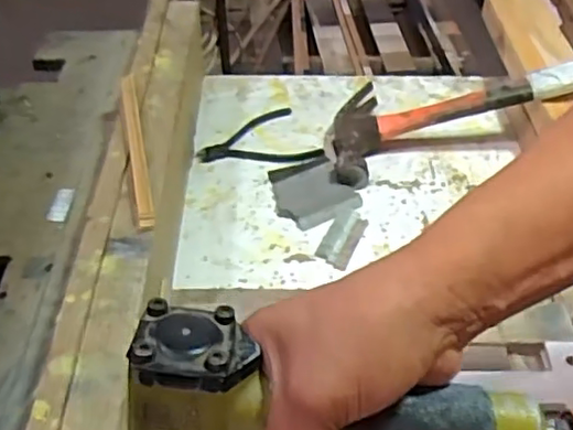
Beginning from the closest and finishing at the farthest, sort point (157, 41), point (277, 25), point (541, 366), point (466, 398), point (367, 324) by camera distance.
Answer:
point (367, 324)
point (466, 398)
point (541, 366)
point (157, 41)
point (277, 25)

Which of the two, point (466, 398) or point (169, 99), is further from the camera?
point (169, 99)

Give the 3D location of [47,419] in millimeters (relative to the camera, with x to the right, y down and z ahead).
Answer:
(-124, 106, 364)

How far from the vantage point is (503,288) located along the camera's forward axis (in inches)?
11.13

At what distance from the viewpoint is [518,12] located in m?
0.765

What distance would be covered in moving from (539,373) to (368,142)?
11.13 inches

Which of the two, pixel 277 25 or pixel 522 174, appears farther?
pixel 277 25

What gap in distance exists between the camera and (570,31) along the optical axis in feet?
2.413

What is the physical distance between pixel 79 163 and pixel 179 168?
9.9cm

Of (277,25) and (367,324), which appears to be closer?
(367,324)

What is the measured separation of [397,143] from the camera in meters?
0.680

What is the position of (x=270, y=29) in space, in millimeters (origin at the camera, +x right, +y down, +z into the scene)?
(-51, -594, 2236)

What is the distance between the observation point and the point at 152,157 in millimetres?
522

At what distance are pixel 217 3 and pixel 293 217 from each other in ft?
2.014

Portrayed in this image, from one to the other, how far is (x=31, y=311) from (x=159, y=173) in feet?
0.428

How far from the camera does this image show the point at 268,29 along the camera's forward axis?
2224 mm

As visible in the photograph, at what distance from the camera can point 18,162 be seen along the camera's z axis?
0.573 metres

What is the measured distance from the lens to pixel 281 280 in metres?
0.552

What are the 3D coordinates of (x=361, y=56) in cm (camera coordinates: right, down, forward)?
(22.6, -47.3, 209.3)

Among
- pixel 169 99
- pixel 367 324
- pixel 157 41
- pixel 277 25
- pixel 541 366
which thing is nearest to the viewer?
pixel 367 324

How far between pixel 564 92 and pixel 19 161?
48.1cm

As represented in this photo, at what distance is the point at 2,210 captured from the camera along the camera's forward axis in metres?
0.530

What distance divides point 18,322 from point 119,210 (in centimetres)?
9.8
